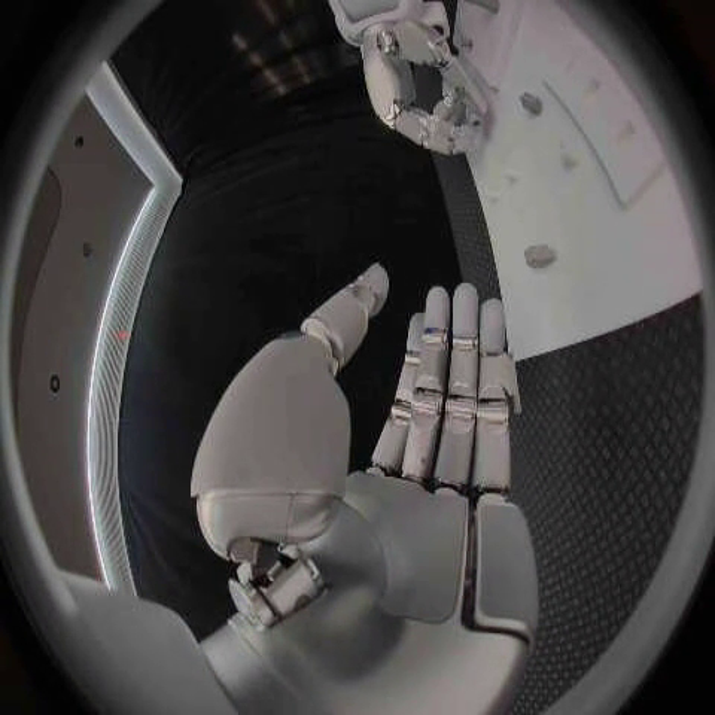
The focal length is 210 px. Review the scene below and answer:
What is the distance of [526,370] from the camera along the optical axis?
6.62 inches

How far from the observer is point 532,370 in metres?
0.16

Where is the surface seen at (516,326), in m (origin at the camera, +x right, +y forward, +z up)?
(0.170, 0.181, 0.026)

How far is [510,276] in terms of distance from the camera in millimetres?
182

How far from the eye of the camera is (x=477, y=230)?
0.24m

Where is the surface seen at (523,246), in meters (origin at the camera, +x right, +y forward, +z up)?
(0.164, 0.153, 0.089)

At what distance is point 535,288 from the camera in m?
0.14

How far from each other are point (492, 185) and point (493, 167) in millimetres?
18

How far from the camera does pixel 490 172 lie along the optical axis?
0.589 feet

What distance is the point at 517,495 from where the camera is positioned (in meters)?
0.17

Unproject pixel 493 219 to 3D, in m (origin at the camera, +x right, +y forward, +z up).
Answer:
(0.163, 0.195, 0.134)

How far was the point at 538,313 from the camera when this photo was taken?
5.70 inches

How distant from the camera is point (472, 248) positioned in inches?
10.32
